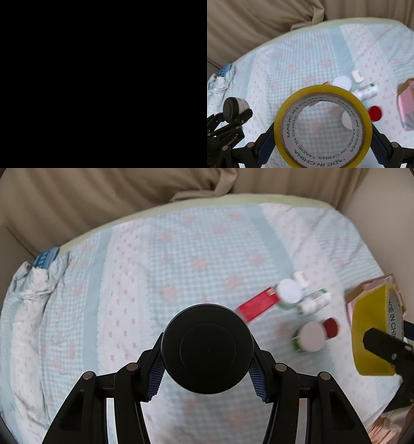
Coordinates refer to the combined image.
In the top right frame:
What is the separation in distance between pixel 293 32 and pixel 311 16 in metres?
0.16

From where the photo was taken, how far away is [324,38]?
0.52m

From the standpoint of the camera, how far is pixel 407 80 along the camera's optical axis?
217 millimetres

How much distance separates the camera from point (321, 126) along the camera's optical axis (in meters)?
0.34

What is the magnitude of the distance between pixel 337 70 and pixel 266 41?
66.7cm

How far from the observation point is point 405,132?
218 mm

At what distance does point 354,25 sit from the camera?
1.643 ft

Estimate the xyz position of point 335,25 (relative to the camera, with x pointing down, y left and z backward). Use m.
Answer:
(-0.365, -0.145, -0.545)

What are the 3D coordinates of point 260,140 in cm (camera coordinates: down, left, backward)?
(4.8, 4.7, -7.4)

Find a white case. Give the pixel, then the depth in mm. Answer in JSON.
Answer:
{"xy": [357, 75], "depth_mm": 367}

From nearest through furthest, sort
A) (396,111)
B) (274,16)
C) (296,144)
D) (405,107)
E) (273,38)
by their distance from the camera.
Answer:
(296,144), (405,107), (396,111), (274,16), (273,38)

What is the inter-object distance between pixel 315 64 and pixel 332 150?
0.36 m

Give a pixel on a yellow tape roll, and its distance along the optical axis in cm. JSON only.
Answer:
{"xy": [288, 150], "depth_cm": 8.6}

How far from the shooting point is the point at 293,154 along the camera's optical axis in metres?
0.09

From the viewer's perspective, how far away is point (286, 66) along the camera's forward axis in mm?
513

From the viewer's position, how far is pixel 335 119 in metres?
0.34

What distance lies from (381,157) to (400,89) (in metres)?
0.32

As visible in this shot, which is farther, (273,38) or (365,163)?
(273,38)

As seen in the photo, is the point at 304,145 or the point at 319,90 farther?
the point at 304,145
